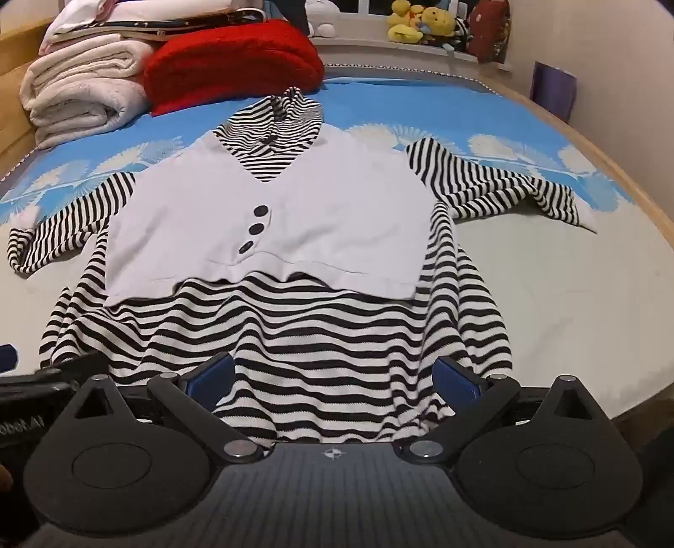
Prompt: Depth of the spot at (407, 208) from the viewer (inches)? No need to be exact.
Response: 16 inches

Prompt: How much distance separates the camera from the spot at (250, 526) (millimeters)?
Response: 36 millimeters

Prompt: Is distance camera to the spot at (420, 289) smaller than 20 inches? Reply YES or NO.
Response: YES

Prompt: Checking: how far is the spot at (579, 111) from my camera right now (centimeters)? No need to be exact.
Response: 93 centimeters

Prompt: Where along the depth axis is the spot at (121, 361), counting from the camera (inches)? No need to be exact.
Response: 9 inches

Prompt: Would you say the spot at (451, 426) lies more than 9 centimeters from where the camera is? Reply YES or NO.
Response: NO

